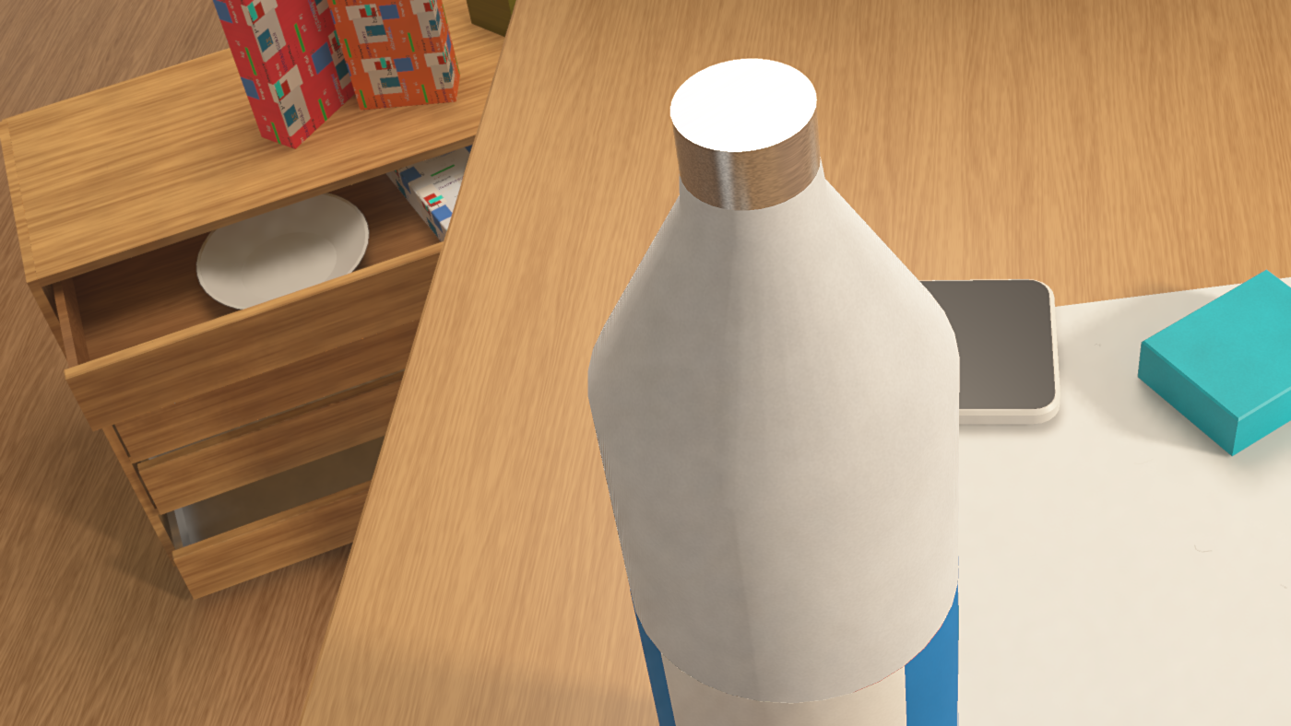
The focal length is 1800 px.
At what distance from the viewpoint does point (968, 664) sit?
63.5 centimetres

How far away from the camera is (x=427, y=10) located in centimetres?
160.0

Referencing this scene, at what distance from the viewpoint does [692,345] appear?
39.0 centimetres

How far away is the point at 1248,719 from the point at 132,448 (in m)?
1.318

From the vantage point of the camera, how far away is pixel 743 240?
1.235 ft

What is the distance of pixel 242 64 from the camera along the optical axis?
1.606 meters

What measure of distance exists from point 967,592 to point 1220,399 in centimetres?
12.2

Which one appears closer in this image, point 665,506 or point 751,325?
point 751,325

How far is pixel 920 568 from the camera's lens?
17.08 inches

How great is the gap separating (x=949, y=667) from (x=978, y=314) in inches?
11.02

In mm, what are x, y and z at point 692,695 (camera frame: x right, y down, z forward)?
(12, 86, 468)

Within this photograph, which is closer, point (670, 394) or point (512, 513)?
point (670, 394)

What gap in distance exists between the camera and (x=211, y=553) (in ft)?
5.858

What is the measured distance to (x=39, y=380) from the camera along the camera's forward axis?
6.845 ft

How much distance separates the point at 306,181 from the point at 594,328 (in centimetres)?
90.7

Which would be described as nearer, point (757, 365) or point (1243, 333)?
point (757, 365)

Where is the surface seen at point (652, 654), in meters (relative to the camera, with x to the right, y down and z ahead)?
(0.002, 0.077, 0.477)
